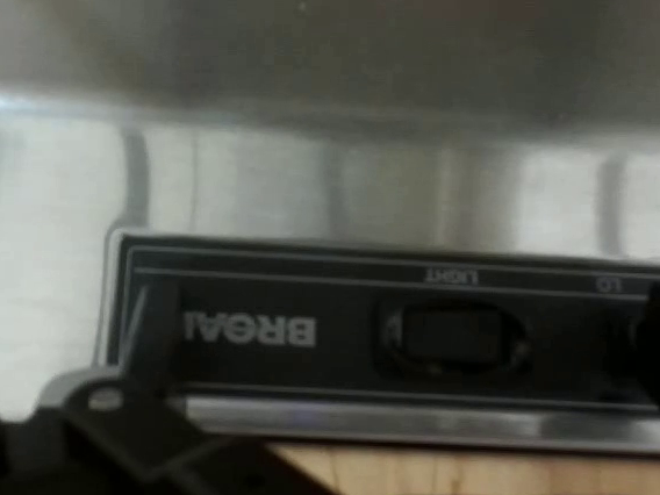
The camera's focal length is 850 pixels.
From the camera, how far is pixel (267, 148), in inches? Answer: The depth is 6.8 in.
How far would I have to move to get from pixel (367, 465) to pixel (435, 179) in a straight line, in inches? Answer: Around 2.3 in.
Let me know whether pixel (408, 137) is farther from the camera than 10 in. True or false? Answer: false
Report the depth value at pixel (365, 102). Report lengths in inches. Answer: The depth is 6.7 in.
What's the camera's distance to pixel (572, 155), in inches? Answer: The depth is 7.1 in.
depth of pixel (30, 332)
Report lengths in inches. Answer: 6.2 in.
